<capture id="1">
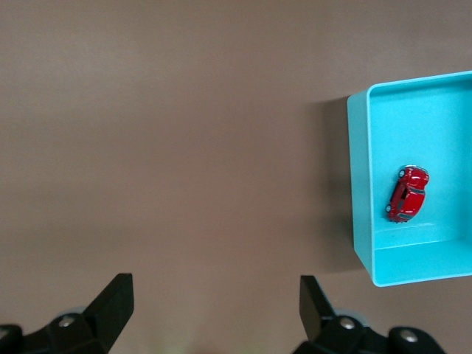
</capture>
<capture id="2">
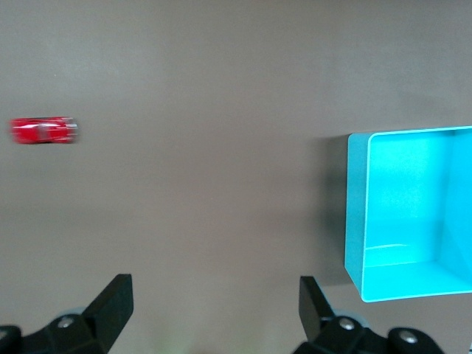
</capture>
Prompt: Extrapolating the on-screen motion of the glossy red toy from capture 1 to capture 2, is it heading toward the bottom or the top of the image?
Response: the top

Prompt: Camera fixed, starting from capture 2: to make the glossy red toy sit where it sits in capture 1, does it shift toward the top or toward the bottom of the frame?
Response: toward the bottom

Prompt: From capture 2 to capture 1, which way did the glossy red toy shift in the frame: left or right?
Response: right

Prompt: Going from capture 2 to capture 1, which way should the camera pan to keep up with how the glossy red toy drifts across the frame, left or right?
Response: right

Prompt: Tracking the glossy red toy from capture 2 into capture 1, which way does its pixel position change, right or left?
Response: right

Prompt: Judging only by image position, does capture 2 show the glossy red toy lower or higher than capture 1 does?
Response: higher

